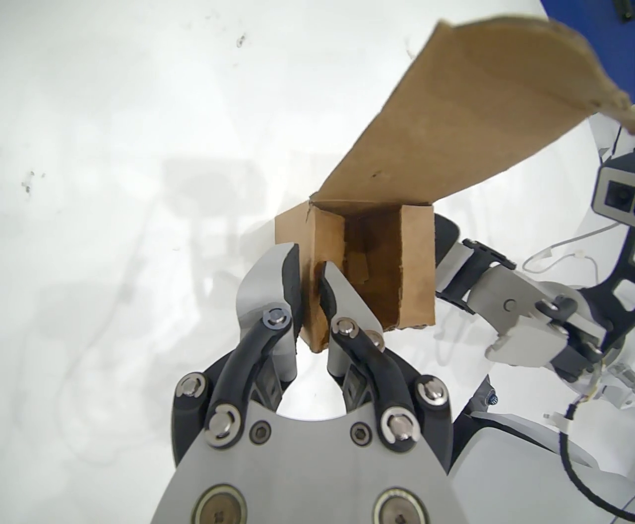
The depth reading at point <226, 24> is 165 mm.
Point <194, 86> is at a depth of 163 mm.
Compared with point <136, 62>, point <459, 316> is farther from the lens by 126 mm.
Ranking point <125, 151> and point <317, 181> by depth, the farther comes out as point <317, 181>.
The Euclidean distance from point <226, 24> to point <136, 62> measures 72 mm.
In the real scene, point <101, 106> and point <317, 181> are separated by 158 mm, point to point.
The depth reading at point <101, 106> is 146 mm.
